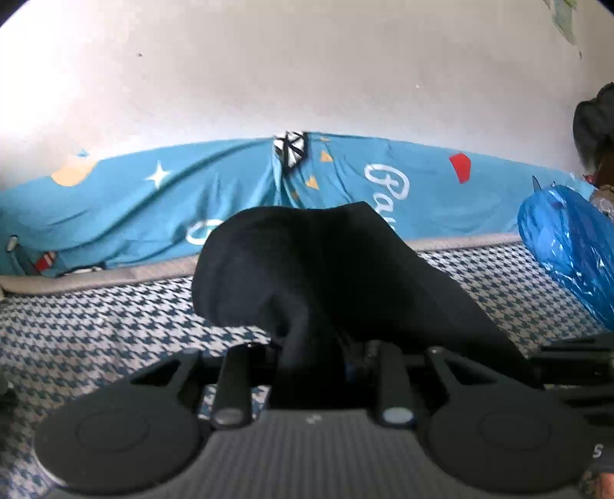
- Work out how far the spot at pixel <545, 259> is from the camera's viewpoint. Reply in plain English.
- The camera sees the spot at pixel <545, 259> at a depth of 41.0 cm.
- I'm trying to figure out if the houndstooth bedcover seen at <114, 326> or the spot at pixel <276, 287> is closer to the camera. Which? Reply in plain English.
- Out of the houndstooth bedcover seen at <114, 326> and the spot at pixel <276, 287>, closest to the camera is the spot at pixel <276, 287>.
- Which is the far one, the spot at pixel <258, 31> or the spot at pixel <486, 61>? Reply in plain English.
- Between the spot at pixel <258, 31> and the spot at pixel <486, 61>, the object deeper in the scene is the spot at pixel <486, 61>.
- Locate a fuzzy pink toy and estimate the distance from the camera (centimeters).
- I don't see any fuzzy pink toy in this image.
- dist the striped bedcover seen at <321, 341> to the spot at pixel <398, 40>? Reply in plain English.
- I can't see the striped bedcover here.
